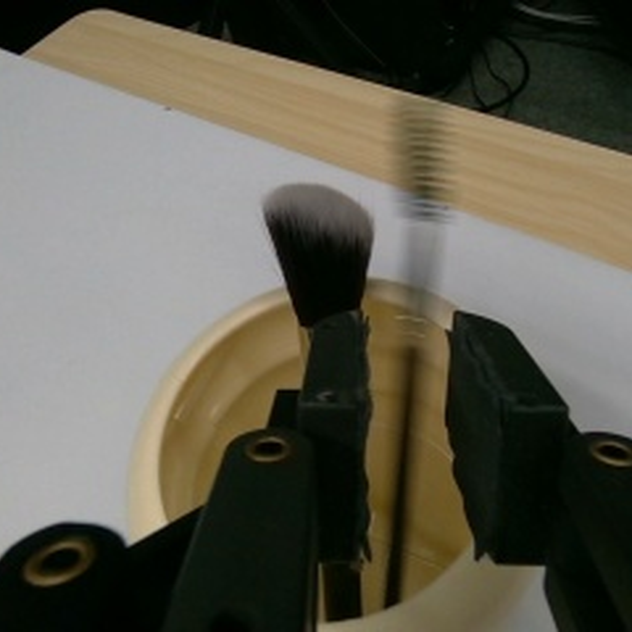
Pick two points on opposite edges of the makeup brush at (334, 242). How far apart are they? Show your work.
Actual span ≈ 2.3 cm
Endpoints: (280, 261), (372, 229)
Apparent span = √((372 - 280)² + (261 - 229)²) = 97 px
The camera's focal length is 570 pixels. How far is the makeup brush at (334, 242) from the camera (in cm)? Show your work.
Depth = focal length · actual span / apparent span = 570 · 2.3 / 97 = 13.5 cm
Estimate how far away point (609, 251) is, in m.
0.293
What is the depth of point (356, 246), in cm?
13.4
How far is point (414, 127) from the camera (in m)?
0.362
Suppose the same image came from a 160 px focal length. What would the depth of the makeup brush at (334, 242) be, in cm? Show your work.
Depth = focal length · actual span / apparent span = 160 · 2.3 / 97 = 3.8 cm
